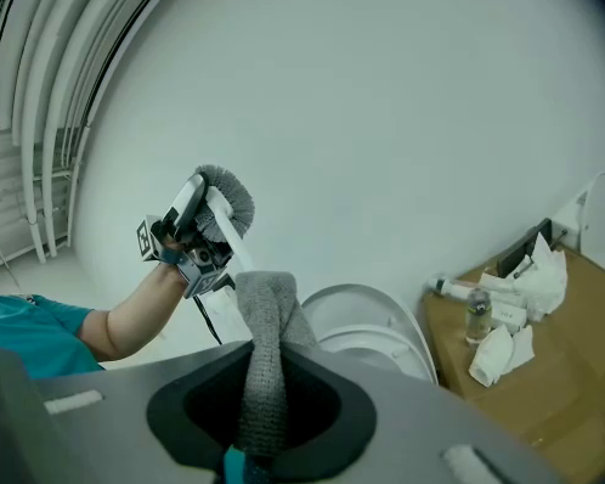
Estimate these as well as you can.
(1) Is point (419,206) at less than 200 millimeters from the camera? (yes/no)
Solution: no
(2) If you measured straight from point (227,158) to point (298,135) with a ruler, what would you get? I need it in mm.
Solution: 279 millimeters
(3) how about point (357,85), is it farther than 800 millimeters from the camera
(yes/no)
Solution: no
(4) Could you check if point (280,240) is closer to the camera than 530 millimeters? (yes/no)
Solution: no
(5) 3000 millimeters — is point (159,341) closer than that to the camera? (yes/no)
Solution: yes
(6) Find the distance between point (365,315) and the camera. I need it in mm.
Solution: 444 millimeters
(7) What's the distance from my viewpoint to point (227,158)? I need it in mm.
Solution: 628 millimeters
(8) Could you estimate how far point (298,135) is from the camera? I need it in mm.
Solution: 558 millimeters
